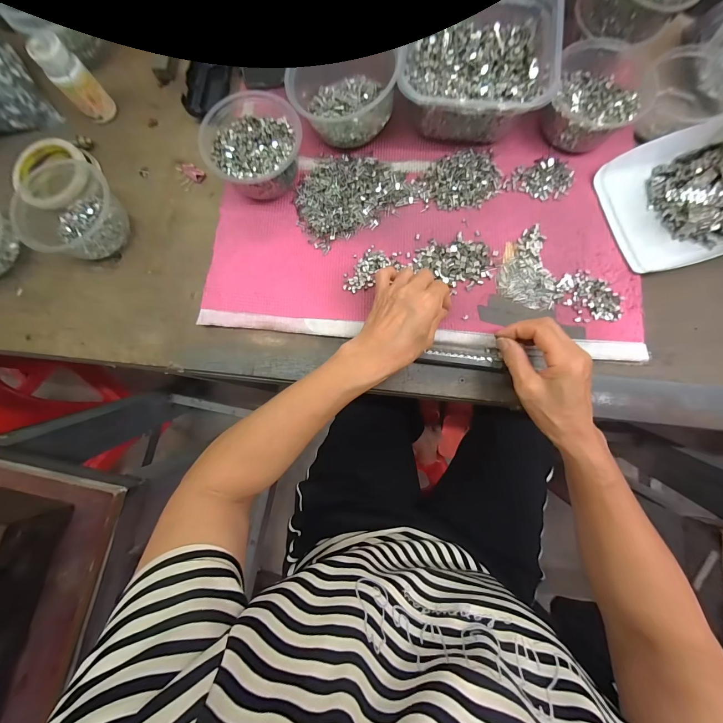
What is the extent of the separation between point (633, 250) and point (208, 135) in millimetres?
517

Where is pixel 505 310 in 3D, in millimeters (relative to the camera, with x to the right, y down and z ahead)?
(170, -60, 368)

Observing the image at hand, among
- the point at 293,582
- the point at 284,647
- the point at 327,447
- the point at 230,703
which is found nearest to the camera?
the point at 230,703

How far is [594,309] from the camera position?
1.185ft

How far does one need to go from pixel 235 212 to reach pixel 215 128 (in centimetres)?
9.0

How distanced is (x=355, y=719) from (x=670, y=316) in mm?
485

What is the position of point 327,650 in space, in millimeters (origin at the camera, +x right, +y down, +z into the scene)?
(-22, 182, 196)

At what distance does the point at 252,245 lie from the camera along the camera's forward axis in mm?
393

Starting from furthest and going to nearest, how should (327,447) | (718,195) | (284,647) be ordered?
1. (327,447)
2. (718,195)
3. (284,647)

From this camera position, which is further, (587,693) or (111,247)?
(111,247)

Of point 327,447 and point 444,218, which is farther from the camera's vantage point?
point 327,447

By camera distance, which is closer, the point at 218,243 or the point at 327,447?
the point at 218,243

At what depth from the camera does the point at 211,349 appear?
0.390m

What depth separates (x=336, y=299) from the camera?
1.246ft

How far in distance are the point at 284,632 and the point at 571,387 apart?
0.951 ft

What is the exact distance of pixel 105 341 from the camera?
39.5cm

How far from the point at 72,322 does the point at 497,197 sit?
1.864ft

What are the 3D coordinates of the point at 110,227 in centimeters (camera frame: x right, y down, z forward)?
(-32.2, -17.2, 39.9)

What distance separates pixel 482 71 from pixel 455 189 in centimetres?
16.1

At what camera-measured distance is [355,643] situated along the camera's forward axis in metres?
0.203

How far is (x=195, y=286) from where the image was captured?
40.5 centimetres

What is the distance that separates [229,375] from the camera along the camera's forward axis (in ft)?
1.272

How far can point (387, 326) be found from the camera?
0.298 m
